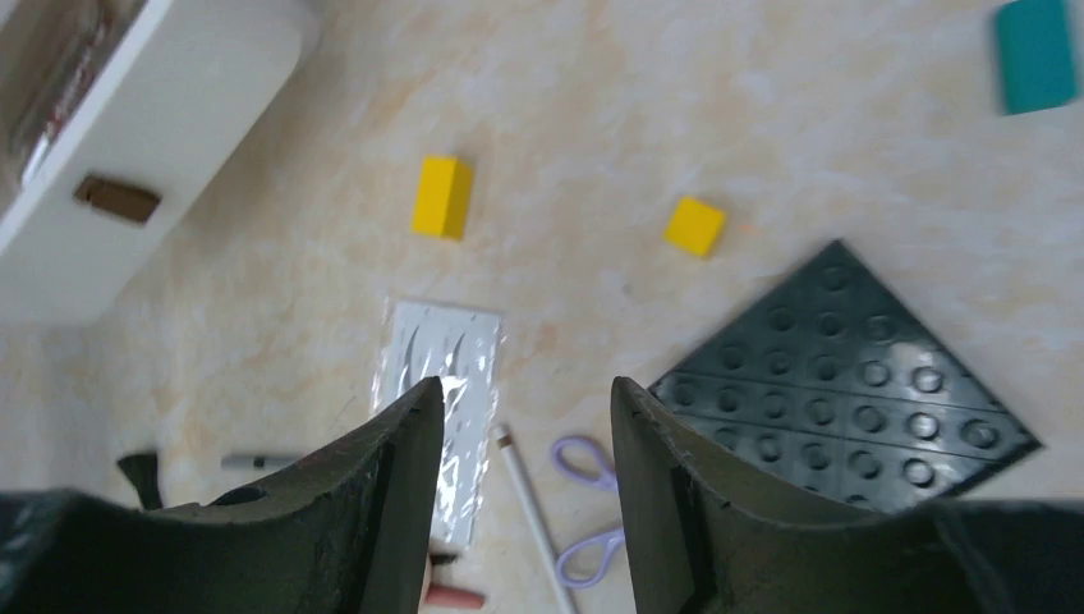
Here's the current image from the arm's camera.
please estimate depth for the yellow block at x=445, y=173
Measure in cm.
Roughly 34.5 cm.
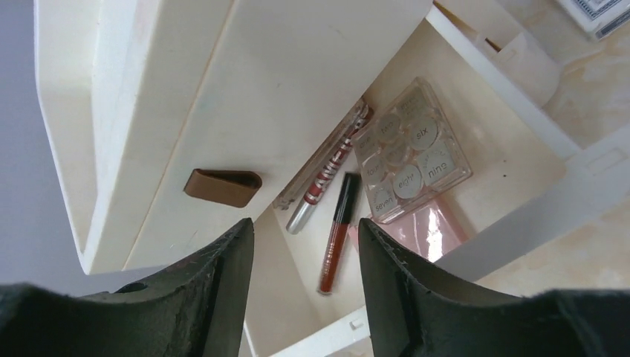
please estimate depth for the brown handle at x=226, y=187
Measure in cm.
Roughly 16.8 cm.
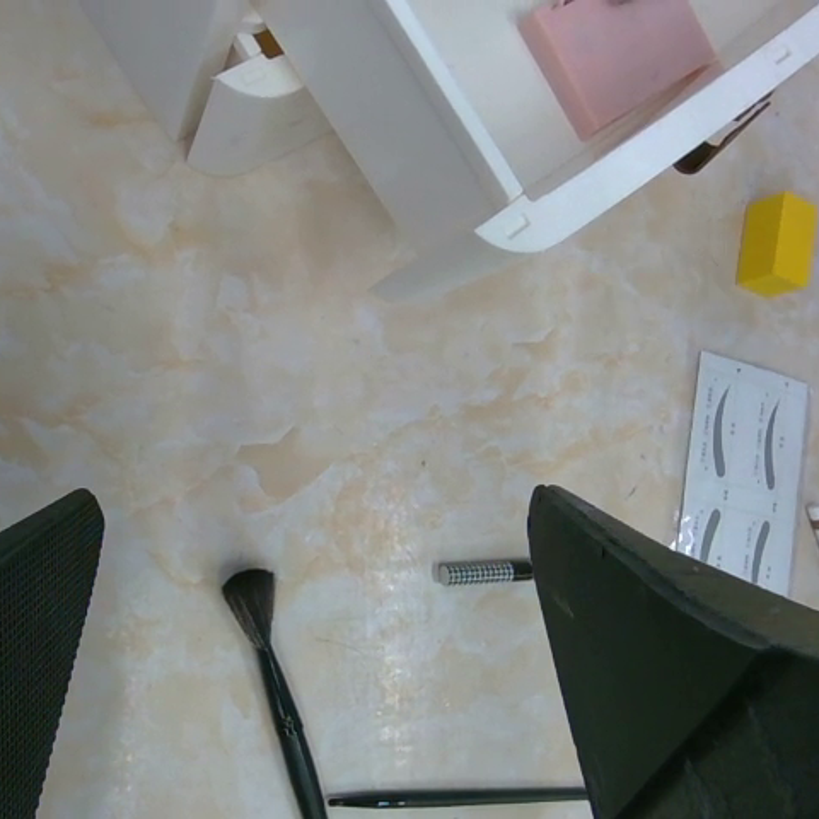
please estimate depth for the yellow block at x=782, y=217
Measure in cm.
Roughly 40.3 cm.
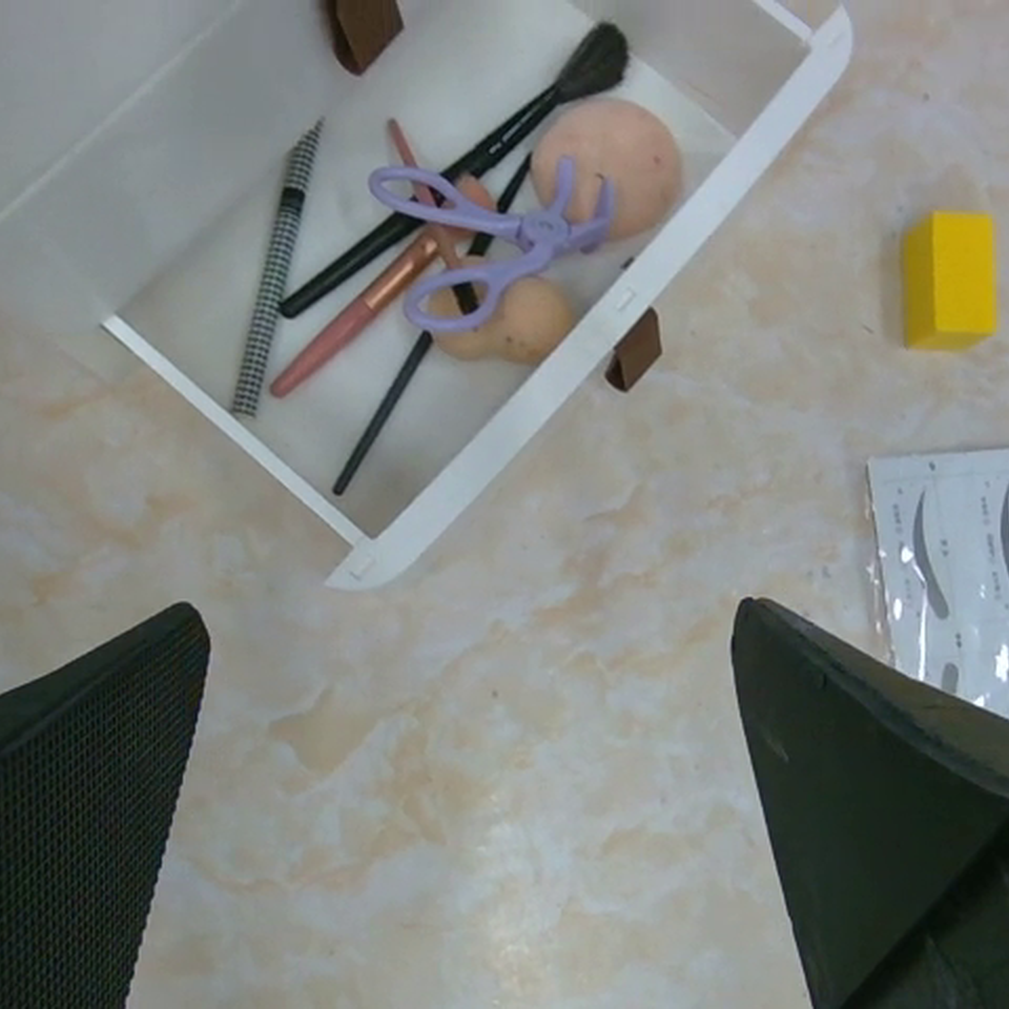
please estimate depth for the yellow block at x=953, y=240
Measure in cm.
Roughly 36.1 cm.
